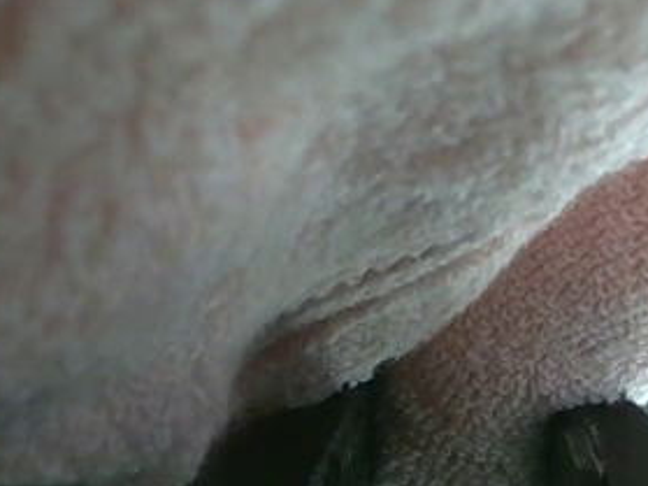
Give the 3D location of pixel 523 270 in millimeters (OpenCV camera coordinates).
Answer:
(21, 3, 97)

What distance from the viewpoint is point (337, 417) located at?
9.8 centimetres

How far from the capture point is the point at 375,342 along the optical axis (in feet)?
0.31

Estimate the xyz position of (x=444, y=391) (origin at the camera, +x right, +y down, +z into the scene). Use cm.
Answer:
(1.4, 1.7, 10.4)

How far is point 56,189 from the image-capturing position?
5.4 cm

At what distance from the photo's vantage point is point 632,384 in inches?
3.93

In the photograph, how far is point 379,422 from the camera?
11.0cm

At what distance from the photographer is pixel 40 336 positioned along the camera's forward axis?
60mm

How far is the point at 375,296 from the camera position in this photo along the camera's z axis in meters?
0.09

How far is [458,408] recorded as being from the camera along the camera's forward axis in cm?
10.5

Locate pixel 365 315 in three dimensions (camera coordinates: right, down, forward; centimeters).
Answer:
(0.4, 0.7, 8.9)

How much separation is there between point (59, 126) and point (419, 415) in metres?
0.07

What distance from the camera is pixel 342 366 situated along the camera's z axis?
9.6cm
